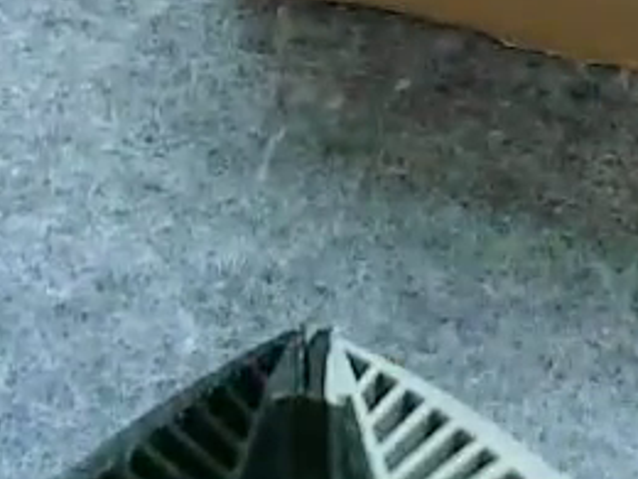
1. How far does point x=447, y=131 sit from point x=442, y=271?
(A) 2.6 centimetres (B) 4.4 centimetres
A
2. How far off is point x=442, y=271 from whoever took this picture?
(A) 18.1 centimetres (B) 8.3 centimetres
A
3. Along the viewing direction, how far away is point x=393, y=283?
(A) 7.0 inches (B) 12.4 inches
A
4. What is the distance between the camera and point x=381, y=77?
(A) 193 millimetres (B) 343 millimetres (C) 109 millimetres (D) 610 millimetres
A
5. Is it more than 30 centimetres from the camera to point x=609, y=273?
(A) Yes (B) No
B
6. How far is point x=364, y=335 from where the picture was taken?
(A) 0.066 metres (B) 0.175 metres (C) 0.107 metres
B
